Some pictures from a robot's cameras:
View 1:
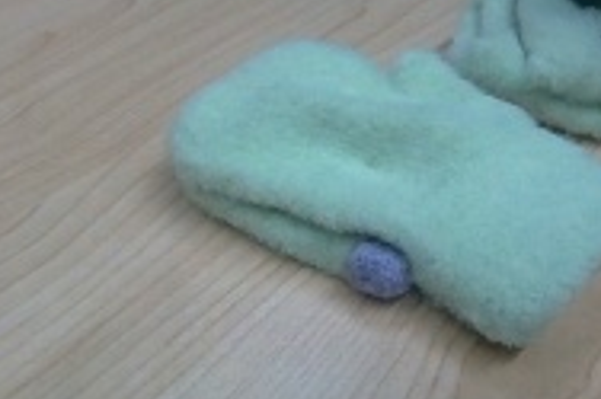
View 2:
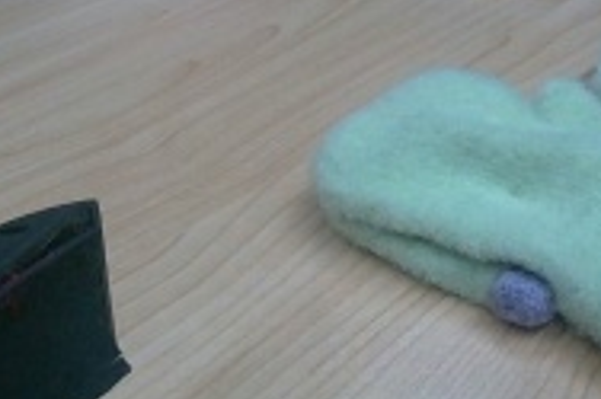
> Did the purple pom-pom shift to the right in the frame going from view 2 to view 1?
No
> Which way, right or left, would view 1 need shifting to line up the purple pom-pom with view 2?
Right
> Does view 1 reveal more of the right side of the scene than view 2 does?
Yes
